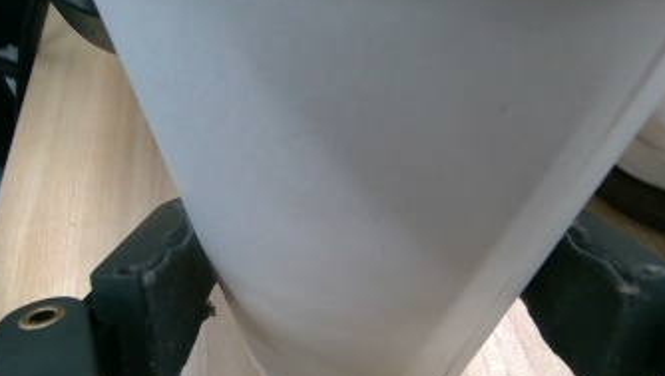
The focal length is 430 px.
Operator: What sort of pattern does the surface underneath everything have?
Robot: Light wood grain
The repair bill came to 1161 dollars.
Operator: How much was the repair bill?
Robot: The repair bill was 1161 dollars.
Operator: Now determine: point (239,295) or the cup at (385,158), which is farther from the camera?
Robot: point (239,295)
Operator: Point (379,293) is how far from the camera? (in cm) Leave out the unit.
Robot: 6.2
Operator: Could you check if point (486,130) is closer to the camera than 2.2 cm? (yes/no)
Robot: No.
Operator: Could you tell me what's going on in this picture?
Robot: A close-up shows a smooth, pale, tapered object that looks like a paper cup between two dark gripper jaws, above a light wooden surface.
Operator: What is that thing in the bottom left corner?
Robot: It is a dark gripper part with a brass-coloured ring set into it.
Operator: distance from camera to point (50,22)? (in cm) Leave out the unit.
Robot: 32.5
